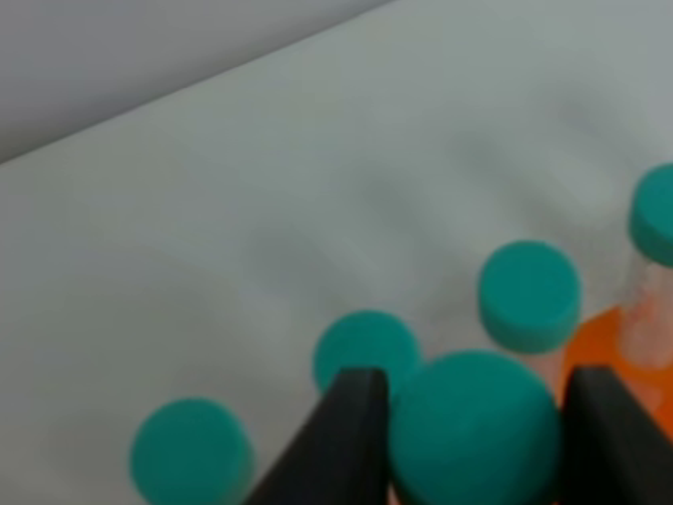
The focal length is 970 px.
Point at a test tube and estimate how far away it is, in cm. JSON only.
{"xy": [472, 419], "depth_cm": 10.9}
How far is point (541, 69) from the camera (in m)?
0.377
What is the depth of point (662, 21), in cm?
39.1
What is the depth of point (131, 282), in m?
0.321
